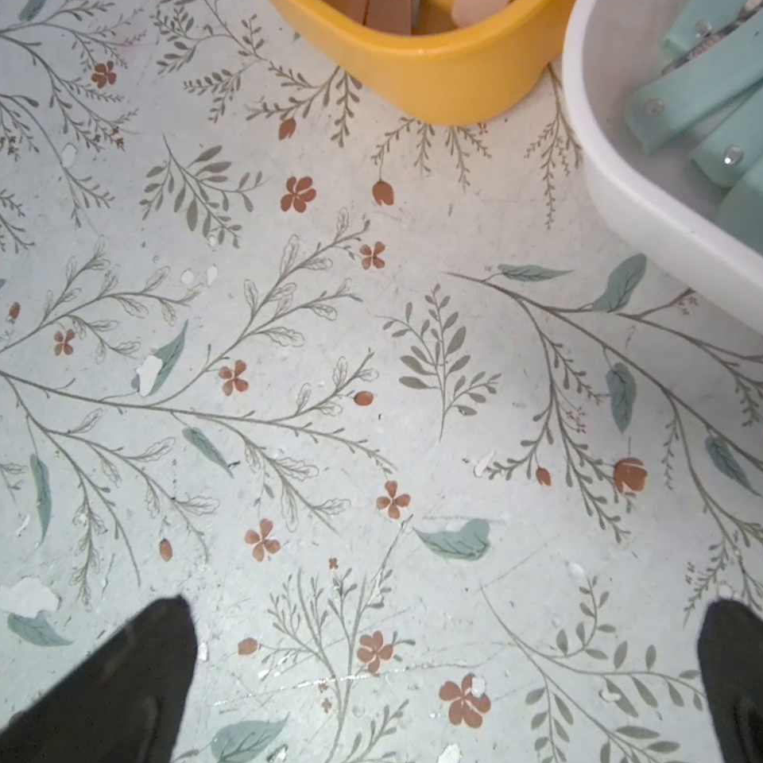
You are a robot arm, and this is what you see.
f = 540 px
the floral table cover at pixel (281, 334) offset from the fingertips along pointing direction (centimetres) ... 14.2
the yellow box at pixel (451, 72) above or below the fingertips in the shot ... above
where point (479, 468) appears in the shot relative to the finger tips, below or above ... above
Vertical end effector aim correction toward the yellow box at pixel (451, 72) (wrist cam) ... up
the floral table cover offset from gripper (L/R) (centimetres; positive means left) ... +7.3
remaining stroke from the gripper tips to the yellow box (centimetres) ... 13.5
